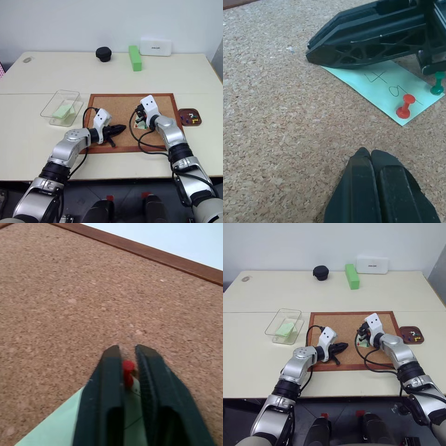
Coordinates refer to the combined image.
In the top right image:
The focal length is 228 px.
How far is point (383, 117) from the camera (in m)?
0.13
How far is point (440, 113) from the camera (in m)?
0.14
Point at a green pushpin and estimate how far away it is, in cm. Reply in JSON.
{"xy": [437, 83], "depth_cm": 14.7}
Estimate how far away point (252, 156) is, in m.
0.10
